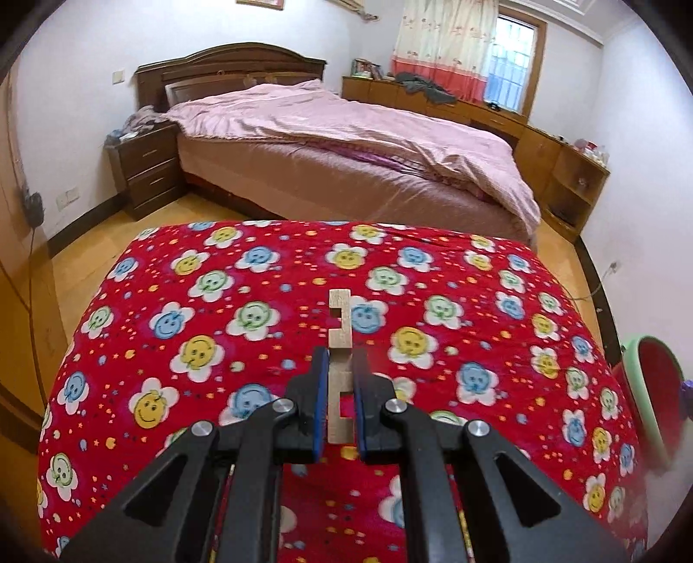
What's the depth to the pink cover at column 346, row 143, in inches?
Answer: about 34.3 inches
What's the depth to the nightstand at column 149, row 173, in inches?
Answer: about 46.1 inches
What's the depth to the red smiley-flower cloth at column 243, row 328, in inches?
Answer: about 7.5 inches
